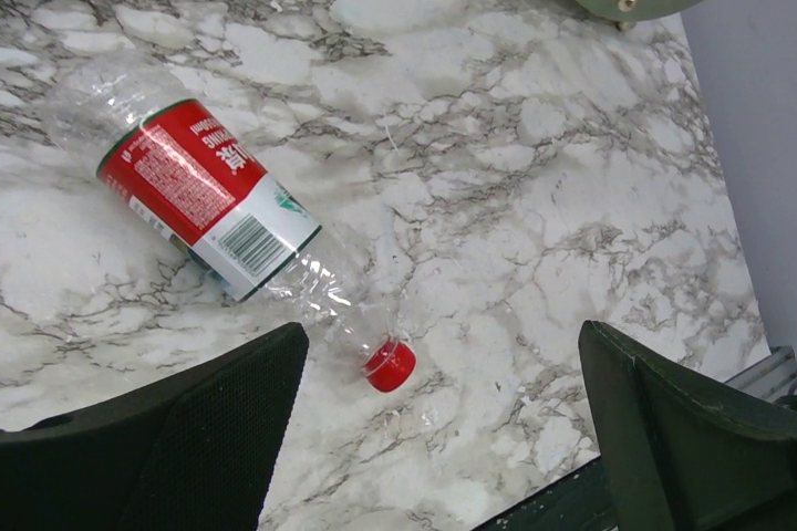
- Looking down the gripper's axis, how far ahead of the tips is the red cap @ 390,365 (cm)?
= 6.1
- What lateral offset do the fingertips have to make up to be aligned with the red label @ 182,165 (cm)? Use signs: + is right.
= -12.6
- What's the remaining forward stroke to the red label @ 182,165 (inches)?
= 4.1
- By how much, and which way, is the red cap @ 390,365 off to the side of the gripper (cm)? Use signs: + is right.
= -3.7
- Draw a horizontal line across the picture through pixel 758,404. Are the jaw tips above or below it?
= above
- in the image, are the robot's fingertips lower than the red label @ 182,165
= yes
